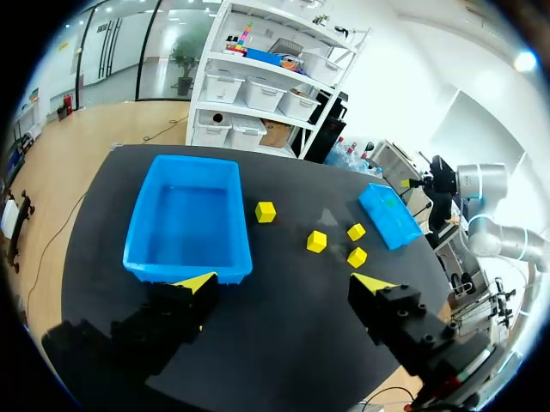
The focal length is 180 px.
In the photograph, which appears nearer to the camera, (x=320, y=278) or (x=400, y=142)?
(x=320, y=278)

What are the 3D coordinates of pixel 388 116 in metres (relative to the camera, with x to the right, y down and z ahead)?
(1.506, -1.351, 2.035)

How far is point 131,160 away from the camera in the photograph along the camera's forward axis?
0.317 metres

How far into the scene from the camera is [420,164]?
2.421 meters

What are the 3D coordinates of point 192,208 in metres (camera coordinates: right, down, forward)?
(-0.173, -0.003, 0.313)

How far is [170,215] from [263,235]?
0.181m

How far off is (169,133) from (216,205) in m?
1.843

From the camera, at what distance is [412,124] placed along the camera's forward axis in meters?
2.156

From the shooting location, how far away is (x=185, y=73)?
186.3 centimetres

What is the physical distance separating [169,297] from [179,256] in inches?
8.67

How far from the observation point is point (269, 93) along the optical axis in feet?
3.940

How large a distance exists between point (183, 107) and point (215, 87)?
148.3cm

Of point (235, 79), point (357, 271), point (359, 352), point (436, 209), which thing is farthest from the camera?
point (436, 209)

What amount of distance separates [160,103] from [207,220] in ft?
9.486

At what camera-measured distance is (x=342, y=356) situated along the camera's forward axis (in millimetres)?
225

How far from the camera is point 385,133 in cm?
224.0

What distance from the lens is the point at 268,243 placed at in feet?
1.108

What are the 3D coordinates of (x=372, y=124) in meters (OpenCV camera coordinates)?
(1.245, -1.191, 2.110)

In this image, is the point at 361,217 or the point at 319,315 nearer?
the point at 319,315

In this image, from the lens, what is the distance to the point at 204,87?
41.58 inches

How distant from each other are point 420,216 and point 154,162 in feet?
7.079

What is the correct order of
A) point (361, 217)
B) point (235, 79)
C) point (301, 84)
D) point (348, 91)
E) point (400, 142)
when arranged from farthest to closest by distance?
1. point (400, 142)
2. point (348, 91)
3. point (301, 84)
4. point (235, 79)
5. point (361, 217)

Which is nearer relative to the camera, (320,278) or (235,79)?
(320,278)
